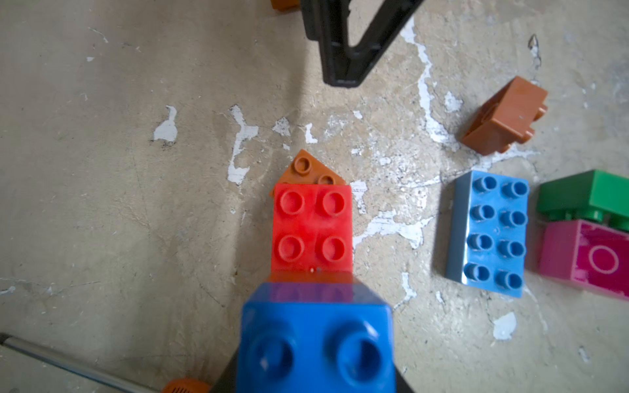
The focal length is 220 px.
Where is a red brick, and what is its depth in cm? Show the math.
Location: (312, 231)
Edges: (273, 227), (351, 228)
Size in pixels = √((351 - 273)² + (228 - 227)²) = 78 px
Real size ≈ 3.0 cm
Depth = focal length × real size / size in pixels = 220 × 3.0 / 78 = 8.5 cm
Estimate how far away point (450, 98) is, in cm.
16.3
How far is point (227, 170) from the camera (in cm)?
17.0
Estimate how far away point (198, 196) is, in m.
0.169
